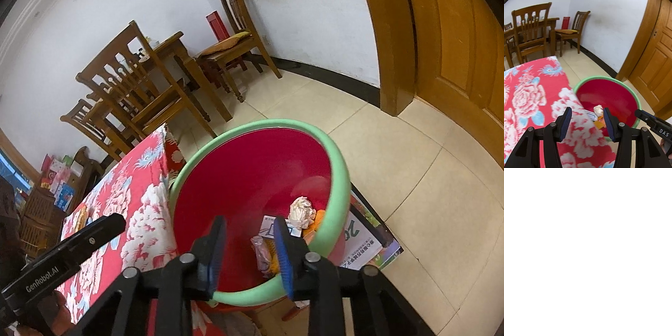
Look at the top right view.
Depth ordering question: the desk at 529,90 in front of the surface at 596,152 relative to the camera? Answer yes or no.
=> no
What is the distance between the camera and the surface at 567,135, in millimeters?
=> roughly 137mm
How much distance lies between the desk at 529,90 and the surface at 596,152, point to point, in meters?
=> roughly 0.236m
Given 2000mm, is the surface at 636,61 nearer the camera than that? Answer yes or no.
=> yes
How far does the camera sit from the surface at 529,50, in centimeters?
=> roughly 68.7cm
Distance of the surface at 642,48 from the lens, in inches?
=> roughly 31.9in
